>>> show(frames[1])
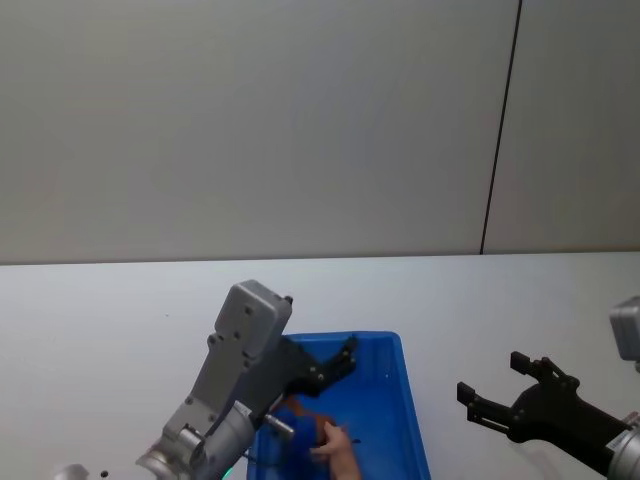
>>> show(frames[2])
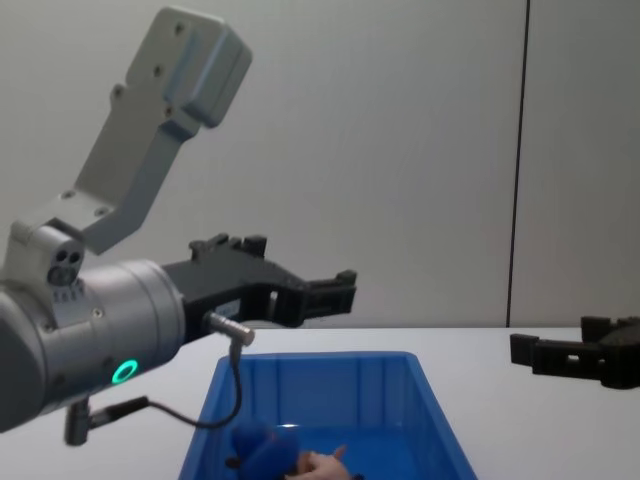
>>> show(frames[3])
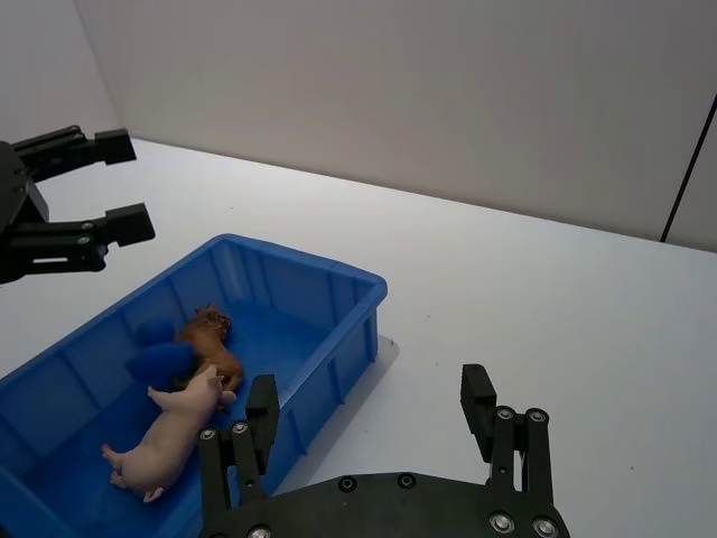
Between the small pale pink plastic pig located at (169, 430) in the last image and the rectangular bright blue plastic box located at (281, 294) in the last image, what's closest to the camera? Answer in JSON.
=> {"estimate": "small pale pink plastic pig"}
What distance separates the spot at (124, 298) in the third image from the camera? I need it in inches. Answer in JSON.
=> {"estimate_in": 13.4}
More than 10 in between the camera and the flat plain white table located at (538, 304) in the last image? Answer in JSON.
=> {"estimate": true}
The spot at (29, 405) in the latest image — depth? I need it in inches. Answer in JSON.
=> {"estimate_in": 11.4}
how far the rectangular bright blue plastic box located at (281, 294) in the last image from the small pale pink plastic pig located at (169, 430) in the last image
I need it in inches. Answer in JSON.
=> {"estimate_in": 6.1}
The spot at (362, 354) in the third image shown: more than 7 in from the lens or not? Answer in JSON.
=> {"estimate": true}
